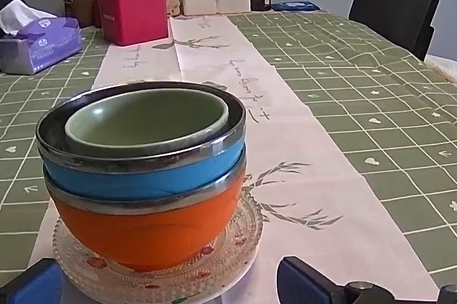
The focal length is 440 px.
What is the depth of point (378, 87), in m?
0.614
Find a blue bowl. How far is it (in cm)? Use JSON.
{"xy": [142, 185], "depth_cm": 22.5}
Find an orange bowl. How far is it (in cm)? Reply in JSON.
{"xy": [145, 241], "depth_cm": 24.6}
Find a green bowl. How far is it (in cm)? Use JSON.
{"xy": [161, 120], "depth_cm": 29.5}
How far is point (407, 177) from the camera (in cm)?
39.4
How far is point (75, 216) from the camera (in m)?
0.246
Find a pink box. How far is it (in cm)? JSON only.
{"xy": [132, 11], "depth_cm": 90.4}
